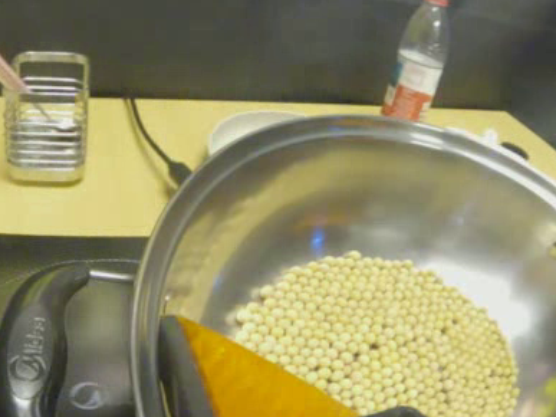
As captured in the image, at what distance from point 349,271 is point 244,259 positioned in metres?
0.073

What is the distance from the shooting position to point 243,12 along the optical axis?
537 mm

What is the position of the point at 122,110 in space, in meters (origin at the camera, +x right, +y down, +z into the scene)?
(-0.188, -0.137, 0.525)

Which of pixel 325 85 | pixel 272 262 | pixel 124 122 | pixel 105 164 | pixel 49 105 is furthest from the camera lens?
pixel 325 85

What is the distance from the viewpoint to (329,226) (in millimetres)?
275

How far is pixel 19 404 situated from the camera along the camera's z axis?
0.094m

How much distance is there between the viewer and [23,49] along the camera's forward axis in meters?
0.448

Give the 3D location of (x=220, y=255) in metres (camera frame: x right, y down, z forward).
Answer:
(-0.027, 0.025, 0.219)

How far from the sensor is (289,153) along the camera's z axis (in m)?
0.236

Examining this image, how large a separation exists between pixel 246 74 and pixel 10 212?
15.10 inches

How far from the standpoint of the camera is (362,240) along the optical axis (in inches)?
11.30

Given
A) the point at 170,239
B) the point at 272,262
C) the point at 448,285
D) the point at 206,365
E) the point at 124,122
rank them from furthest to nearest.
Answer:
the point at 124,122, the point at 448,285, the point at 272,262, the point at 170,239, the point at 206,365

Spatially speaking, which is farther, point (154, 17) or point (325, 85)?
point (325, 85)

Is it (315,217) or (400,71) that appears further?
(400,71)

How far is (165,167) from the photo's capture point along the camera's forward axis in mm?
455

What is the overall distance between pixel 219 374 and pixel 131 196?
1.040 ft

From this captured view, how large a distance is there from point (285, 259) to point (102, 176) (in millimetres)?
247

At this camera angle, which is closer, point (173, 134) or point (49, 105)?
point (49, 105)

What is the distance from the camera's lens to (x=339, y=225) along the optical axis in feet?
0.914

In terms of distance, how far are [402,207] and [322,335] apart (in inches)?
4.21

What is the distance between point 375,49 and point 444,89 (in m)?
0.187

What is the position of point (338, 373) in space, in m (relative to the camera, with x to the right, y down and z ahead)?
(0.038, 0.092, 0.218)

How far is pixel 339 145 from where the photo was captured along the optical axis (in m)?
0.258
